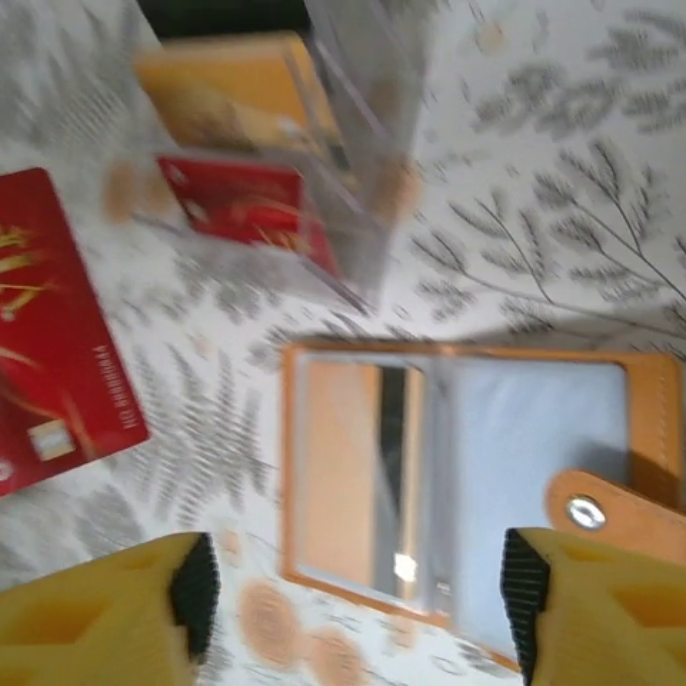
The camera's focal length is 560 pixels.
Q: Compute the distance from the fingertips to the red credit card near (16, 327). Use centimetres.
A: 11.8
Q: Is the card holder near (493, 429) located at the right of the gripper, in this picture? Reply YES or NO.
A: YES
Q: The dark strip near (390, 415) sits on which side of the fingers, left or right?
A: right
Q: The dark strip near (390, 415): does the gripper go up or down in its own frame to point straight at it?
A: down
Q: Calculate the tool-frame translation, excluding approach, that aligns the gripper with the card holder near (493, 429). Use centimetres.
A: right 4.5 / down 3.2
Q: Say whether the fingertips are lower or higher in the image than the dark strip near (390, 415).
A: lower
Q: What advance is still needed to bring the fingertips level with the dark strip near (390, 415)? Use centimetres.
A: 10.7
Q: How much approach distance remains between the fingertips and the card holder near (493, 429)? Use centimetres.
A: 8.5
